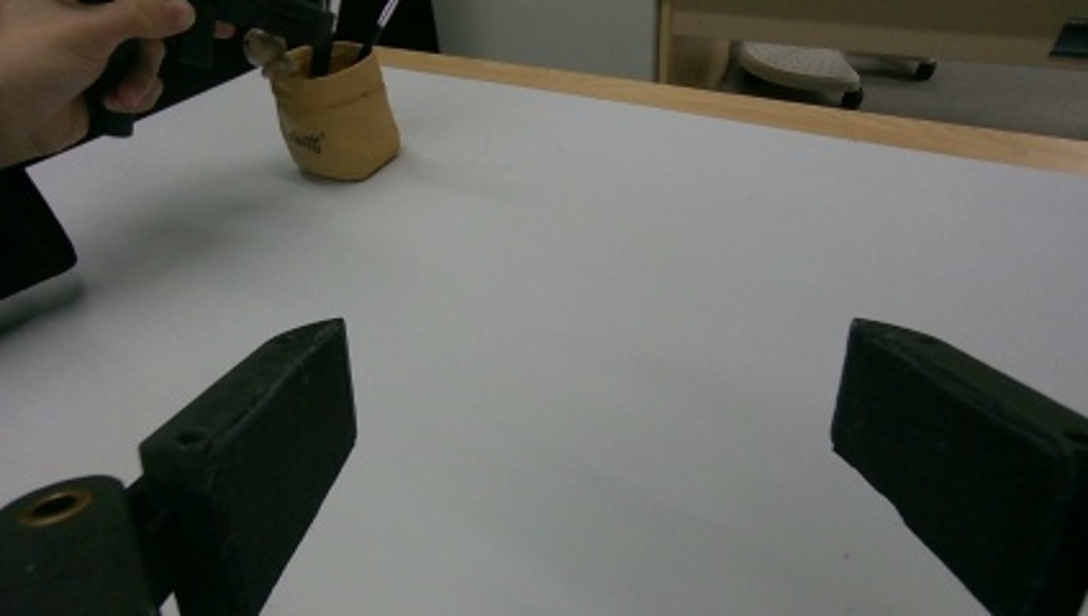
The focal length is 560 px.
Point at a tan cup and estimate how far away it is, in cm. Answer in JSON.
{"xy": [337, 124], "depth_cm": 37.8}
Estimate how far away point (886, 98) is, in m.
1.754
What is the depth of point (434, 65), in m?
0.631
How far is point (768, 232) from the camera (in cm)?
32.0
